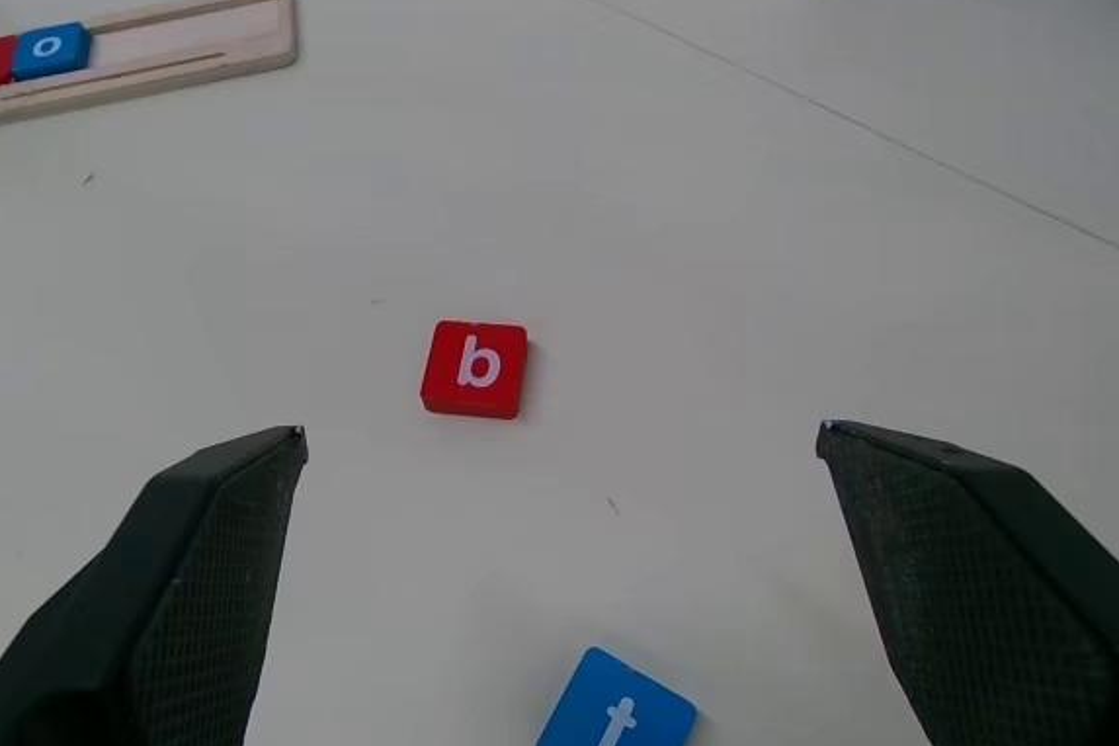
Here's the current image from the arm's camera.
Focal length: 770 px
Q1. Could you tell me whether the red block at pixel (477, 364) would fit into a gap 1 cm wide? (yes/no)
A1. no

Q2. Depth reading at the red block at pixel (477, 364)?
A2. 25.6 cm

